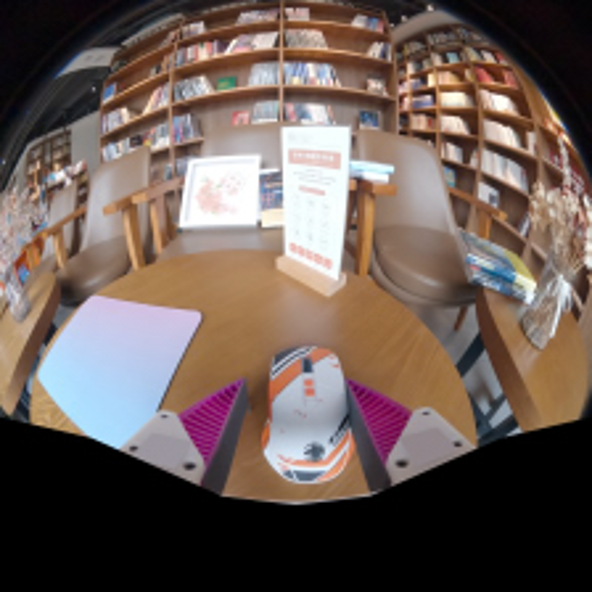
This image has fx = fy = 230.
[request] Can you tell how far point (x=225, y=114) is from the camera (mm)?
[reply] 1406 mm
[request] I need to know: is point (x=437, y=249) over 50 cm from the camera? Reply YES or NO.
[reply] YES
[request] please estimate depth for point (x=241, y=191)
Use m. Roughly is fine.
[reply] 0.75 m
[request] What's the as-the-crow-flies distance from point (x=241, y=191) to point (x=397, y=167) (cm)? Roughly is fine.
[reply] 62 cm
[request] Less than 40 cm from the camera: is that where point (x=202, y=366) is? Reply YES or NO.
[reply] YES
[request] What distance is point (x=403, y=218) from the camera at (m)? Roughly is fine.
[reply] 0.82 m
